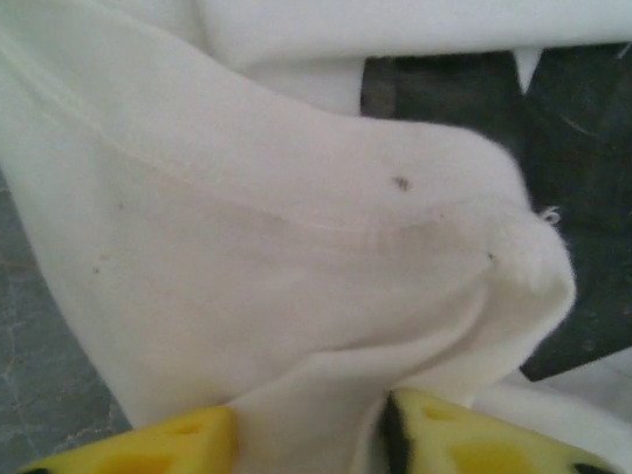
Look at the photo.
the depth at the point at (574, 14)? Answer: Approximately 94 millimeters.
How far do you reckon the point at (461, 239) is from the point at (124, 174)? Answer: Around 67 millimeters, point to point.
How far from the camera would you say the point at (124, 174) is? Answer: Roughly 86 millimeters from the viewpoint.
